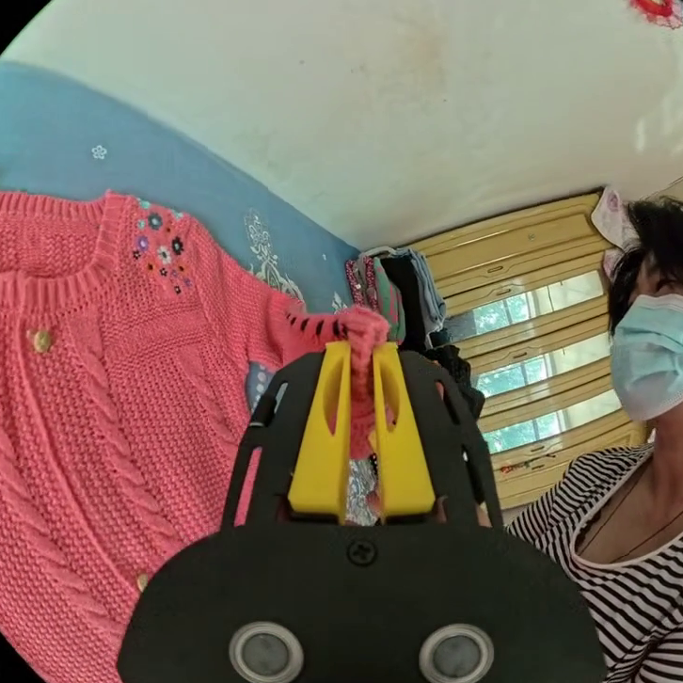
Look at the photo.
Operator: Depth to point x=153, y=481, please.
Robot: 23.9 cm.
Operator: Any idea how far point x=153, y=481 is from point x=519, y=197?
Robot: 195.8 cm.
Operator: Check whether point x=155, y=261 lies at a greater depth than point x=245, y=394. True or false?
Robot: False.
Operator: Tell me the distance between the camera and point x=366, y=162.
Robot: 77.8 cm.
Operator: Of the two, point x=519, y=197 and point x=250, y=182, which is closest to the camera?
Robot: Point x=250, y=182.
Operator: what is distance of point x=230, y=423 to the camera
Robot: 38.4 cm.
Operator: How far apart, point to point, are point x=250, y=182 and point x=230, y=423?
Robot: 63.7 cm.
Operator: How far apart are point x=245, y=394 and point x=155, y=261 in real space, point to point?
Robot: 26.5 cm.
